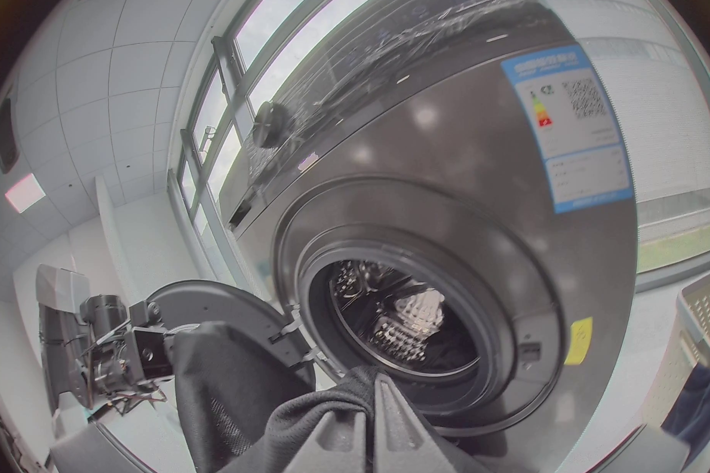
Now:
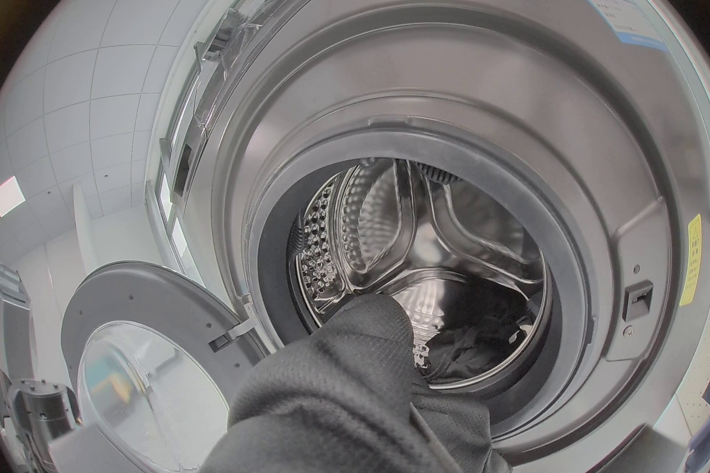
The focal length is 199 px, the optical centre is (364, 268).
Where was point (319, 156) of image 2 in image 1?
[351, 251]
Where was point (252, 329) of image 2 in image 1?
[297, 328]
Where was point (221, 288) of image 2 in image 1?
[274, 295]
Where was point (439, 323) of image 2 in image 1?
[438, 323]
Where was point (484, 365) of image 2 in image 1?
[463, 362]
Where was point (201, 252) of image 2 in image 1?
[255, 270]
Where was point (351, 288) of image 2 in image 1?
[368, 290]
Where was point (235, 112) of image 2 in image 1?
[290, 199]
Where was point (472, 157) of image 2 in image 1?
[426, 273]
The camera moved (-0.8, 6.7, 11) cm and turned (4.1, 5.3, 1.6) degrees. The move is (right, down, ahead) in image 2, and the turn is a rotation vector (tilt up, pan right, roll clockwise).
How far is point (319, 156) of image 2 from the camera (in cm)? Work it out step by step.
Match in image 1: (351, 251)
Lens distortion: too large to triangulate
Estimated depth ≈ 11.2 cm
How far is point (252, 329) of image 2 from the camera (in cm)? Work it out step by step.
Match in image 1: (297, 328)
Lens distortion: too large to triangulate
Estimated depth ≈ 26.1 cm
